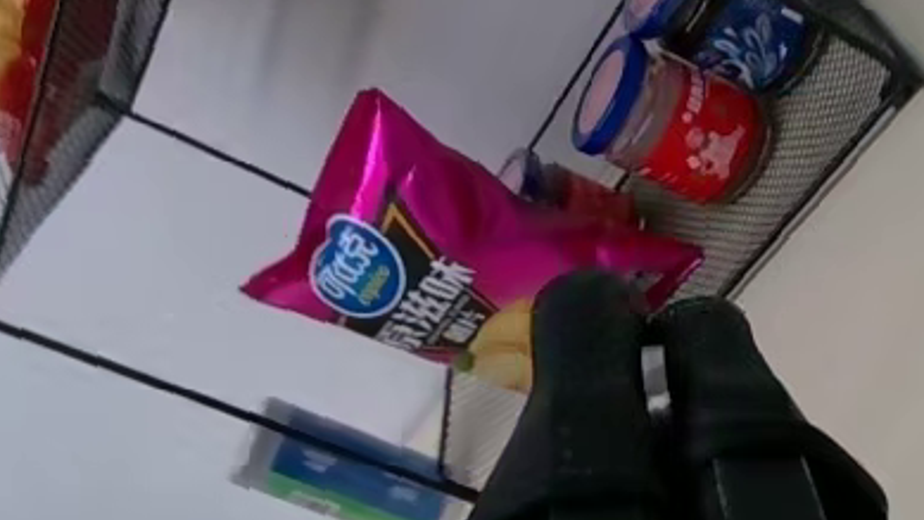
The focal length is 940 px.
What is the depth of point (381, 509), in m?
0.628
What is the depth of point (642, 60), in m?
0.439
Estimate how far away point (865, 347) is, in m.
0.336
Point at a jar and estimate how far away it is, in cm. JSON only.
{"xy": [656, 115], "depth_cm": 43.8}
